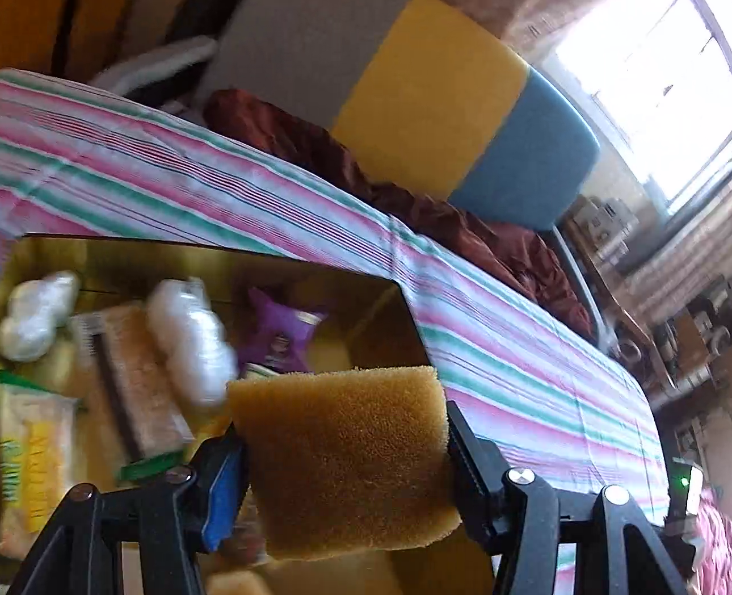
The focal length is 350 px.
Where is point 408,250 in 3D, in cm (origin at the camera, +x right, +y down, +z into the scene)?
(5.1, -5.6, 41.0)

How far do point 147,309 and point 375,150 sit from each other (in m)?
0.790

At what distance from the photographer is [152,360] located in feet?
0.544

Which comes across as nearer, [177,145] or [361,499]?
[361,499]

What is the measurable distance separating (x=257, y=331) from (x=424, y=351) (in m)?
0.109

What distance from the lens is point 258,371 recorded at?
0.612ft

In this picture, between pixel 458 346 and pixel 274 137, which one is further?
pixel 274 137

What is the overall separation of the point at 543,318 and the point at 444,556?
1.447ft

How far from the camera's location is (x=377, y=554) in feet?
0.589

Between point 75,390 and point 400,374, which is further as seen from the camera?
point 75,390

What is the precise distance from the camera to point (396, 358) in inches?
9.93

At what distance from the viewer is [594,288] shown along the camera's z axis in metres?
0.986

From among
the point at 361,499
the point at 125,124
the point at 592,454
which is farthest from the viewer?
the point at 592,454

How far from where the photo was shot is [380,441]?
0.090m

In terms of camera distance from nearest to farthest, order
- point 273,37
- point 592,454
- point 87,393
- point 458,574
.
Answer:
point 87,393, point 458,574, point 592,454, point 273,37

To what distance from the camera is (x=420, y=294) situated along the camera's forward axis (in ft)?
1.217

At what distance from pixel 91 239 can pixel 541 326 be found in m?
0.562

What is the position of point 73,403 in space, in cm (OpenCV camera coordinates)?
(-15.1, 5.3, 12.7)

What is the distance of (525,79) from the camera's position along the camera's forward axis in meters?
0.746

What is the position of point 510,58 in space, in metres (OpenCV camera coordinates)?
(0.397, -0.643, 0.718)

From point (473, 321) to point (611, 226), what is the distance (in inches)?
45.84

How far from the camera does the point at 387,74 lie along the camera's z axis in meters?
0.728

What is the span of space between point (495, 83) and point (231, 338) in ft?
2.984
